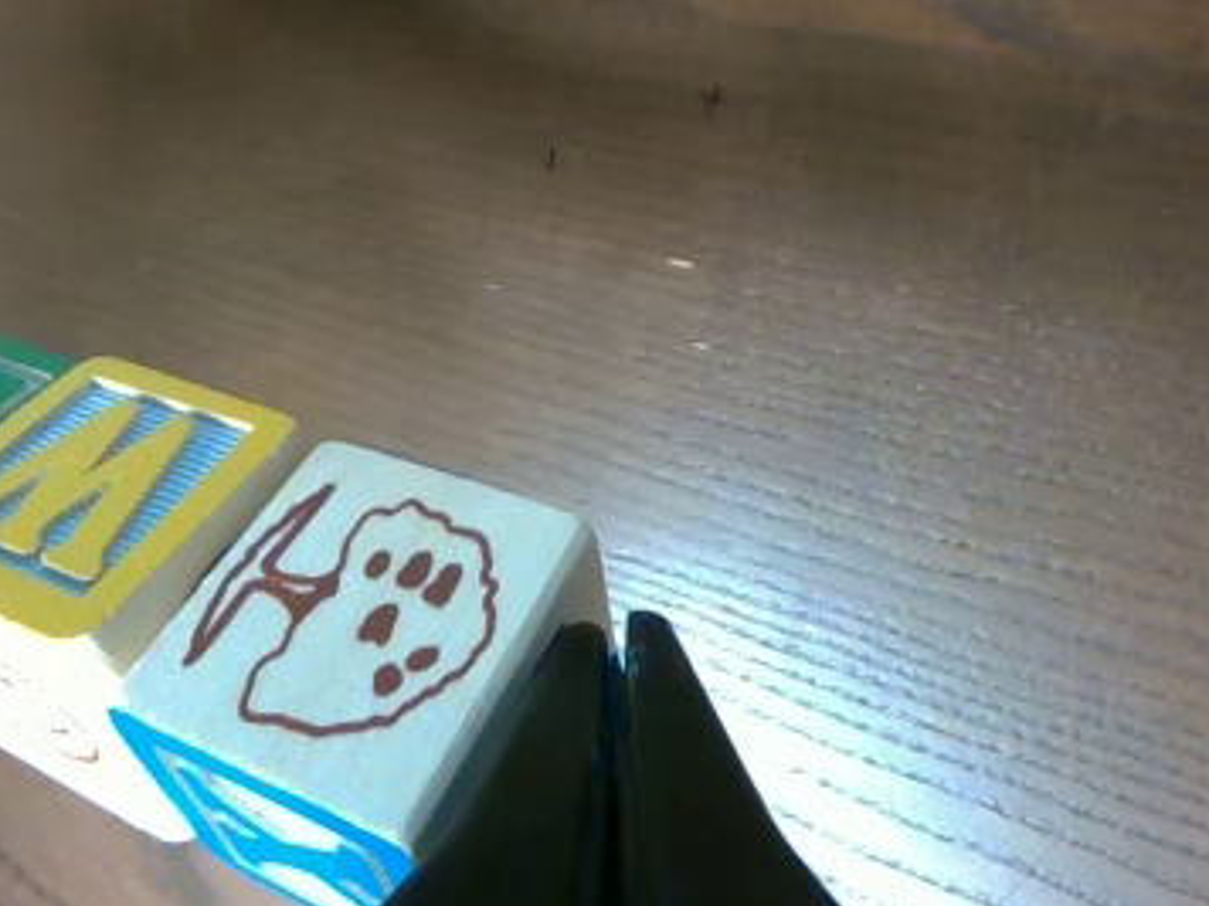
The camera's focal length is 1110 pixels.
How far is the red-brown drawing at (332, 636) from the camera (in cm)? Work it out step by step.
Physical span: about 2.3 cm
Opposite edges: (252, 722), (446, 517)
Span in the image = sqrt((446 - 252)^2 + (722 - 517)^2) = 282 px
Distance from the camera = focal length * physical span / span in the image = 1110 * 2.3 / 282 = 9.1 cm
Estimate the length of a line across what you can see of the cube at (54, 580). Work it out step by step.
Physical span: about 4.2 cm
Opposite edges: (10, 748), (113, 361)
Span in the image = sqrt((113 - 10)^2 + (748 - 361)^2) = 400 px
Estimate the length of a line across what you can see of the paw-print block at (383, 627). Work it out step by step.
Physical span: about 4.1 cm
Opposite edges: (211, 845), (494, 489)
Span in the image = sqrt((494 - 211)^2 + (845 - 489)^2) = 455 px
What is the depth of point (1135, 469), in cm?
19.6
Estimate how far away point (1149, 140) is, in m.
0.196
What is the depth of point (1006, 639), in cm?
20.3
